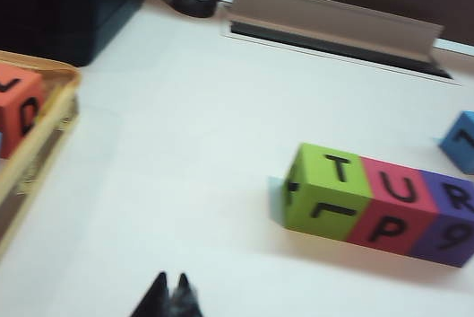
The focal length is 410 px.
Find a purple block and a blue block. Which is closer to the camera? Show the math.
Purple block: at (459, 230), depth: about 30.5 cm
Blue block: at (465, 145), depth: about 44.6 cm
Compare the depths: 30.5 < 44.6
Closer: purple block
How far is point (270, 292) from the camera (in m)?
0.273
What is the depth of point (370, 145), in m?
0.448
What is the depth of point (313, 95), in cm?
51.6
